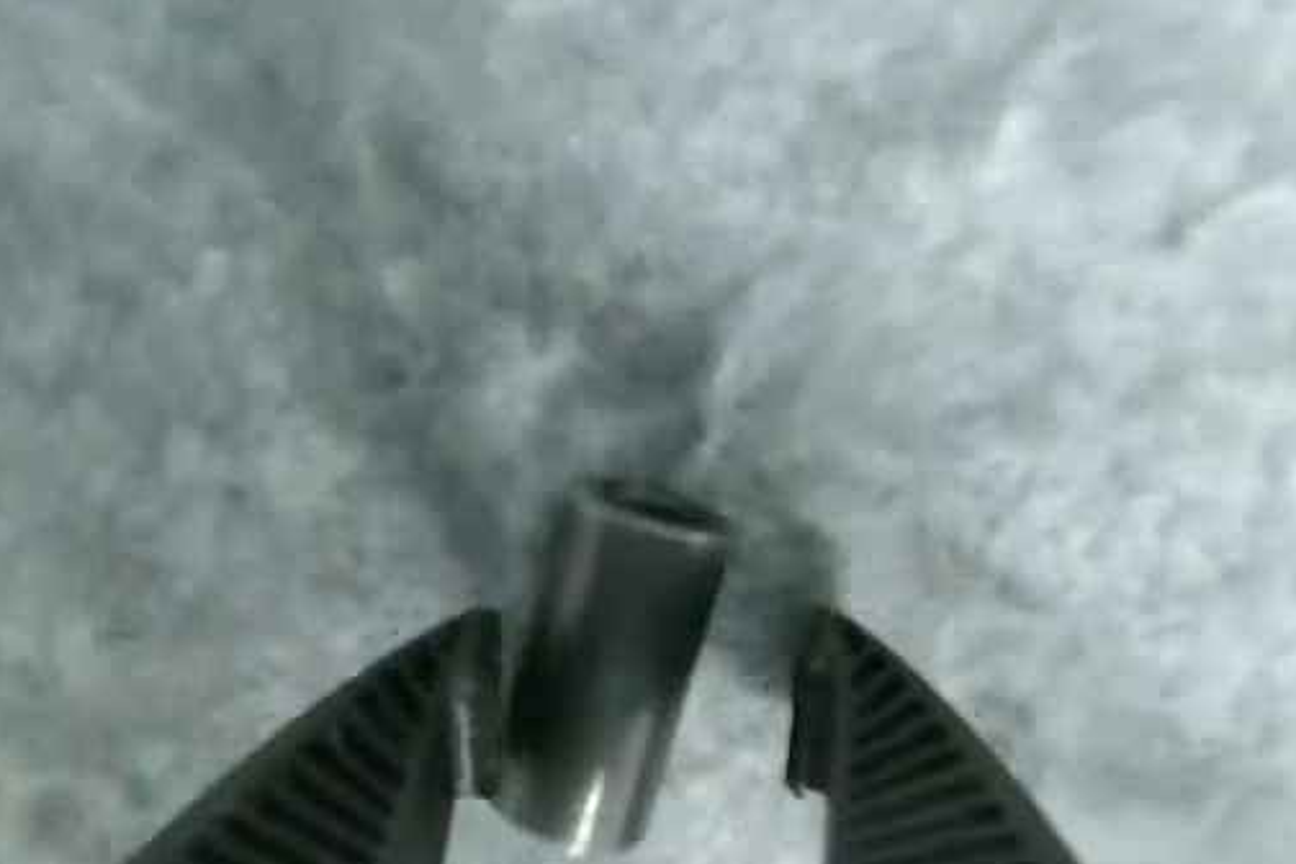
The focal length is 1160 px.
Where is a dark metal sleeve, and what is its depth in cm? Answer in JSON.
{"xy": [628, 559], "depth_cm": 11.7}
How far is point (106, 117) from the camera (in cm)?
13.3
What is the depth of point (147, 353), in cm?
13.5
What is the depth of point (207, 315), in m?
0.134
